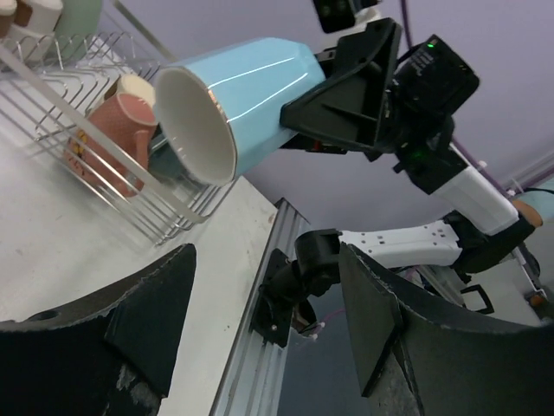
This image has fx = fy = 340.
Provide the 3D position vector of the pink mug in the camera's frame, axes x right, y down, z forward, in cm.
(-18.1, -10.7, 38.4)
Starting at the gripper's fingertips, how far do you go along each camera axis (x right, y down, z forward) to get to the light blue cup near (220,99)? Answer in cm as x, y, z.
(-2.6, -8.6, 3.8)
